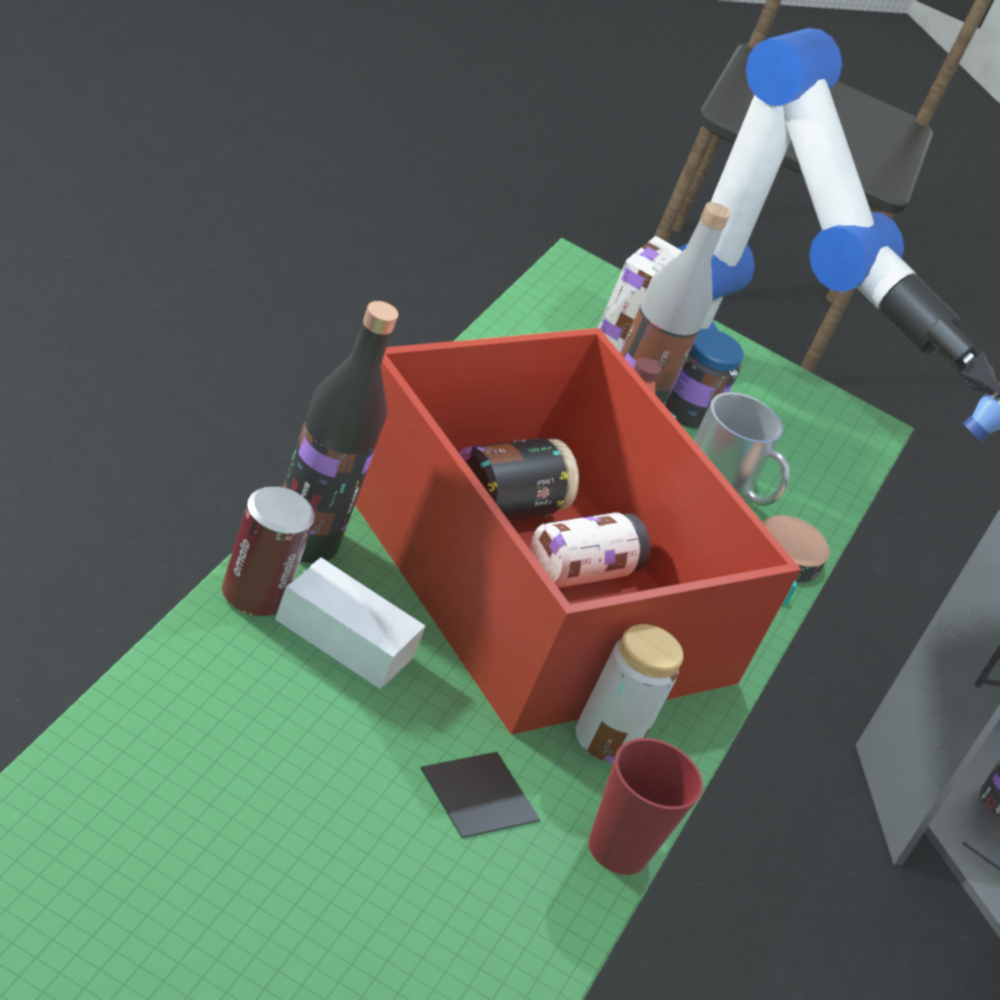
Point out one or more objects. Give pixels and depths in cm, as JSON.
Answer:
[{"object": "jar", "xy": [629, 691], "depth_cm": 203.0}]

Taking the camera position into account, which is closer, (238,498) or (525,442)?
(525,442)

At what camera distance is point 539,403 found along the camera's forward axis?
7.878 ft

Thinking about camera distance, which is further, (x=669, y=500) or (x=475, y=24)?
(x=475, y=24)

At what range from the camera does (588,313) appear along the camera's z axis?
2.720 meters

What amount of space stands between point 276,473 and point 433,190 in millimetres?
1090

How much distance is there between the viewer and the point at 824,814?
3358 millimetres

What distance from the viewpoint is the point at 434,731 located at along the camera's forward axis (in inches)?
80.84

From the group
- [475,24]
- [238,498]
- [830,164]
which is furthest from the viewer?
[475,24]

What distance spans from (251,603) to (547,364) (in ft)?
1.580

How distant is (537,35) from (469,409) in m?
3.005

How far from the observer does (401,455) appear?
218.8cm

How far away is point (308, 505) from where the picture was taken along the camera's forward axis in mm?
2058

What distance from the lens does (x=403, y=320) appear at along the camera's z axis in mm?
4041

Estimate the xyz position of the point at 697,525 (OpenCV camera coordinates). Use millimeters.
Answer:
(212, 27, 2263)

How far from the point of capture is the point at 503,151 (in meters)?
4.667

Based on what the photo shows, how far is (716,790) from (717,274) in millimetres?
1032

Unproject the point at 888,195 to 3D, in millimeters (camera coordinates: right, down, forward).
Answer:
(747, -585, 4048)
